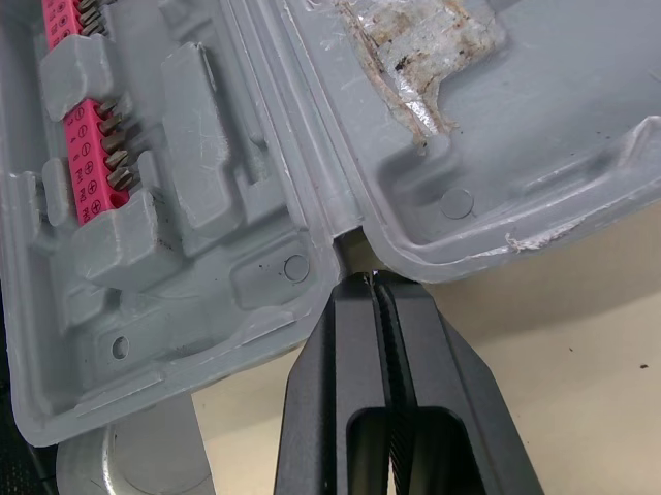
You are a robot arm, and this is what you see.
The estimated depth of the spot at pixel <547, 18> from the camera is 10.0 centimeters.
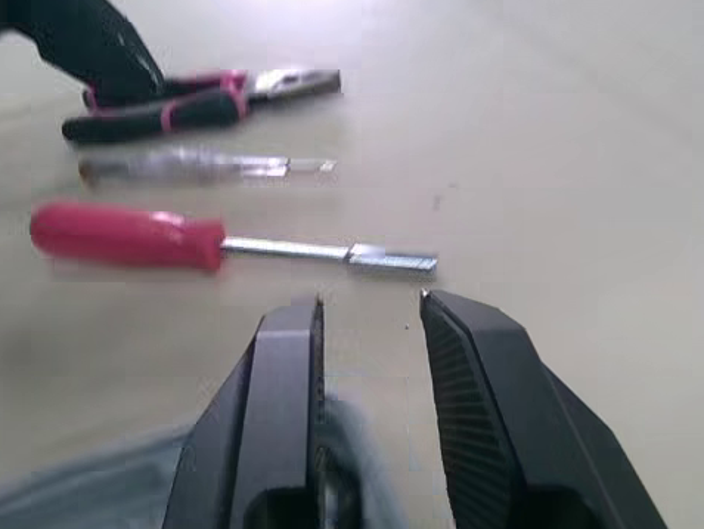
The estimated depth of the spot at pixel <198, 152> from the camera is 28.0 centimeters.
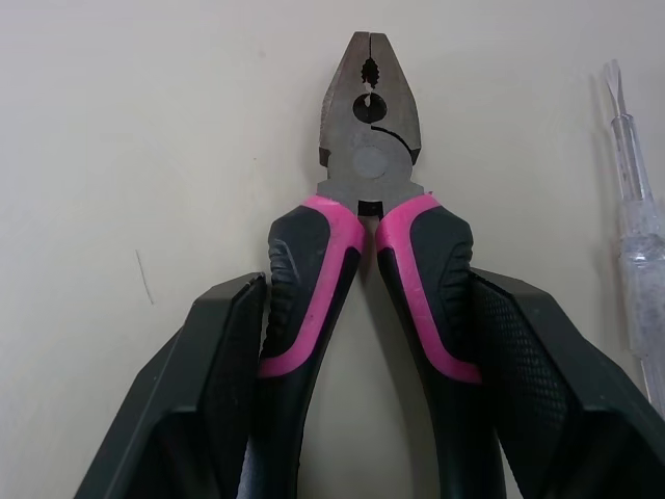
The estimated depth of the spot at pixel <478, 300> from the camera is 8.4 centimeters.
